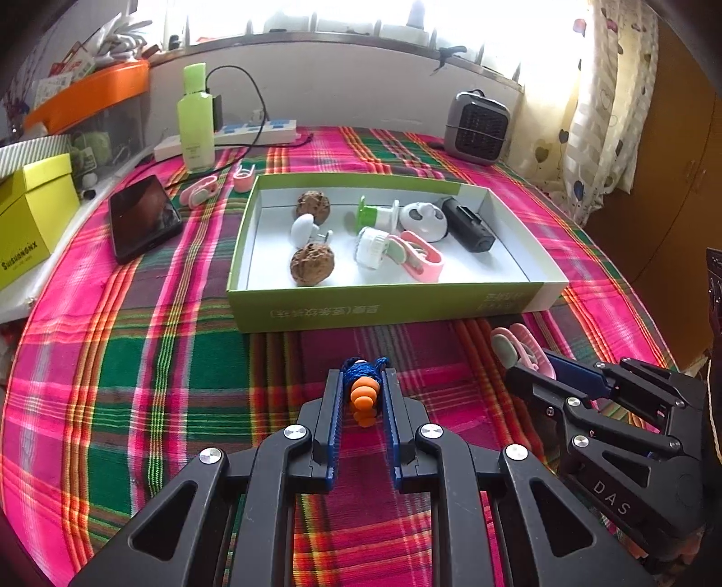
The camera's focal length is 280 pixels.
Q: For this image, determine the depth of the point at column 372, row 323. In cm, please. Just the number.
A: 16.5
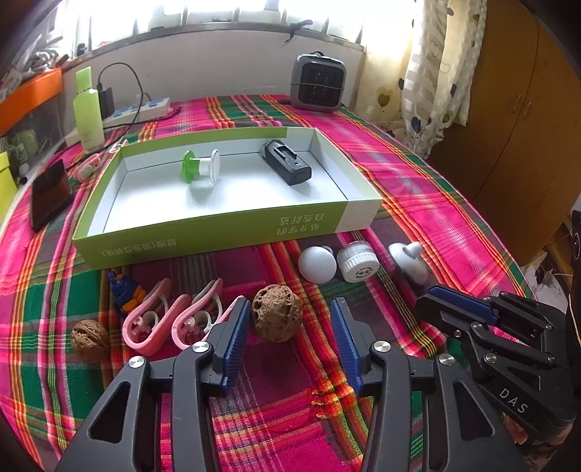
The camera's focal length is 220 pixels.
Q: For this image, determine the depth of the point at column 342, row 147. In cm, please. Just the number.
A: 30.4
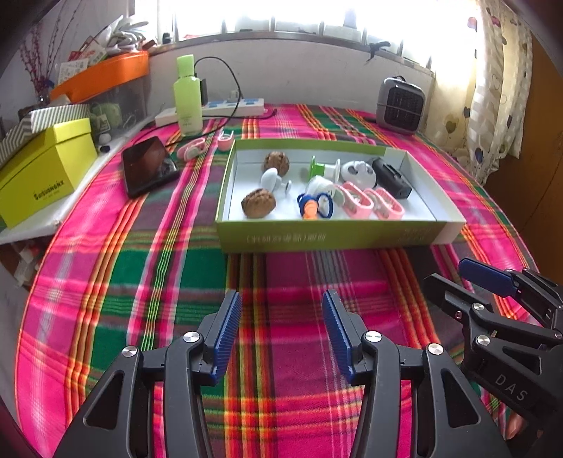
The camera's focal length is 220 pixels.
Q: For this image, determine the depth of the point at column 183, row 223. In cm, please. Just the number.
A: 19.2
